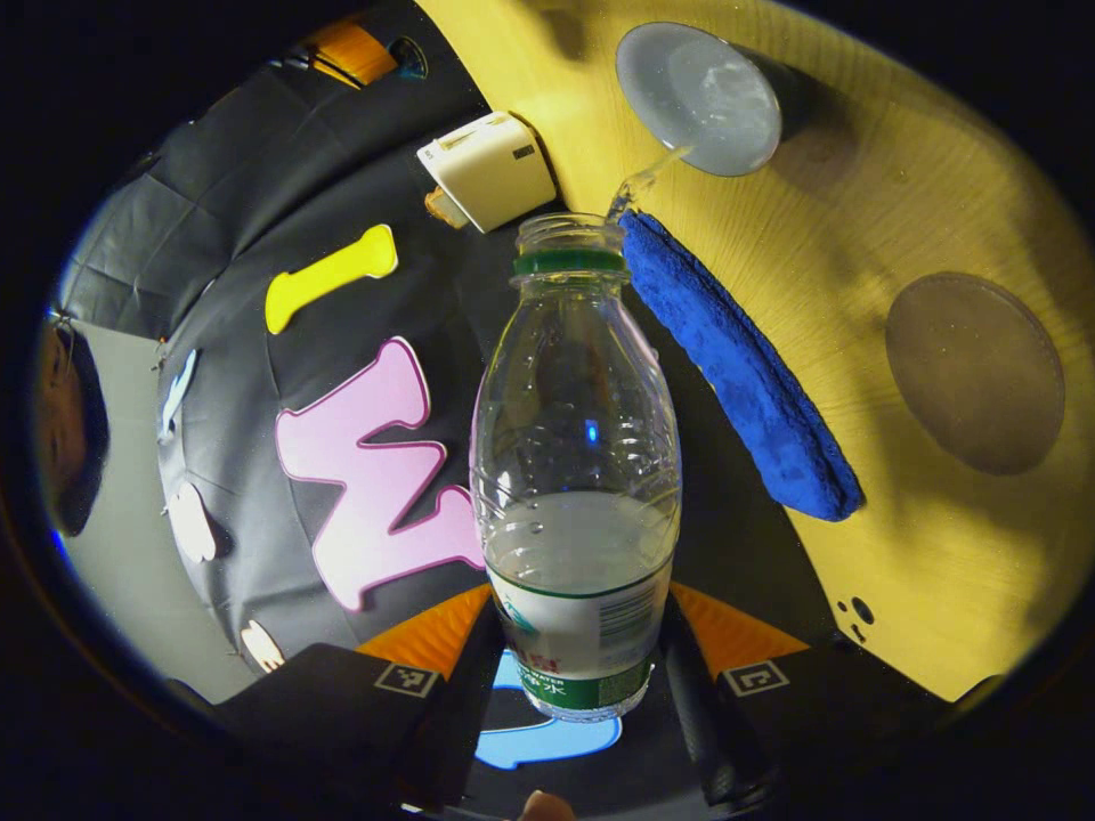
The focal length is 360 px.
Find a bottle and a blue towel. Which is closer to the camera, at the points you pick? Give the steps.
Bottle: pixel (574, 429), depth ≈ 8.3 cm
Blue towel: pixel (771, 412), depth ≈ 23.7 cm
Comparison: 8.3 < 23.7
Closer: bottle
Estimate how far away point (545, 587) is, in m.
0.085
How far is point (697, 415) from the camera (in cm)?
40.9
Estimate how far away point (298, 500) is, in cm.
40.8
